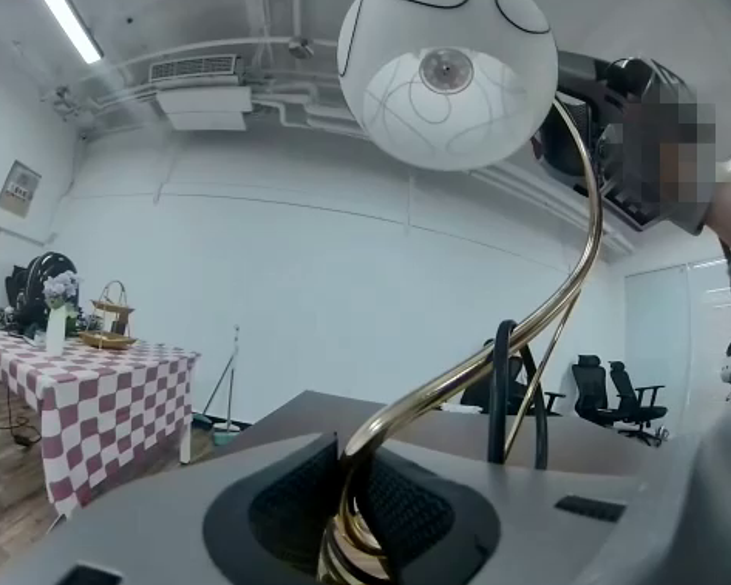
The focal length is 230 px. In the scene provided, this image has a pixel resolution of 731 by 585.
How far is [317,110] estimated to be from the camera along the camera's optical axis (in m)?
1.600

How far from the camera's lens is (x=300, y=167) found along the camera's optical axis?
2.096 metres

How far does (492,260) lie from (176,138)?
146.41 inches

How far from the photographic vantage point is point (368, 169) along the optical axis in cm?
222.4

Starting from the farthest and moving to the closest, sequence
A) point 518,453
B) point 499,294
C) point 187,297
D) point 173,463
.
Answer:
point 499,294 > point 187,297 > point 173,463 > point 518,453

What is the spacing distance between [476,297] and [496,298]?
262mm

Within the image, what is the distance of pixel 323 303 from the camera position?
198.1 centimetres

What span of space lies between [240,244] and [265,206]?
16.76 inches

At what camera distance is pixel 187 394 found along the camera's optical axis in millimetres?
1022

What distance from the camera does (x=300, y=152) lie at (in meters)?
2.118

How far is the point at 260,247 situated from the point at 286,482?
6.969 ft

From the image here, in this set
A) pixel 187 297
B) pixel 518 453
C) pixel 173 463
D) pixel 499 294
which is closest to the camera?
pixel 518 453

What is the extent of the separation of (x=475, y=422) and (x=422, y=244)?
5.861 ft

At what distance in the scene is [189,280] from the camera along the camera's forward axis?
176.6cm

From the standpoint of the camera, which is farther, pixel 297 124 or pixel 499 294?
pixel 499 294

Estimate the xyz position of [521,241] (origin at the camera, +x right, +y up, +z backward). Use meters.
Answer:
(1.841, 0.622, -2.488)

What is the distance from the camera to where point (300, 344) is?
190.4 cm

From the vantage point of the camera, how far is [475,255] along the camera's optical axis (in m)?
2.322

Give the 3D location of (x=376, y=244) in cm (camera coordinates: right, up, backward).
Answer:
(10.1, 44.3, -213.3)

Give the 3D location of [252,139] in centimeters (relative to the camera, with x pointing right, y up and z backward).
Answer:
(-113.5, 161.1, -204.4)

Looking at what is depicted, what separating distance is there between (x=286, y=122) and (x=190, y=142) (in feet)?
3.945

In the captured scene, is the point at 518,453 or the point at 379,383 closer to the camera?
the point at 518,453

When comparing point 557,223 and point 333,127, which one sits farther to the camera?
point 557,223
